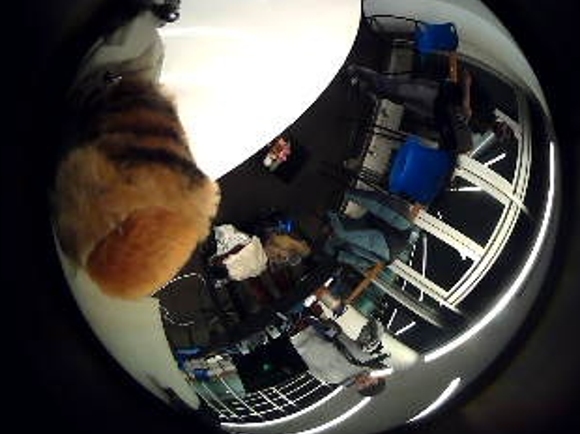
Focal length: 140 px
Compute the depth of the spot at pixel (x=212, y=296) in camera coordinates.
83.2cm
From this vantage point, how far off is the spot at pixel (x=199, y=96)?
12.5cm
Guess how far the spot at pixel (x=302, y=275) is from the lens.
259.5cm
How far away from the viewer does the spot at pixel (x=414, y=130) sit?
129.9cm
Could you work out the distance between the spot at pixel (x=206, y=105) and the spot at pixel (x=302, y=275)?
278.5cm
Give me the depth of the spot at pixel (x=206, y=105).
14.0cm
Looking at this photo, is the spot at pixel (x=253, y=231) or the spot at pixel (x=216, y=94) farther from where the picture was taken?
the spot at pixel (x=253, y=231)
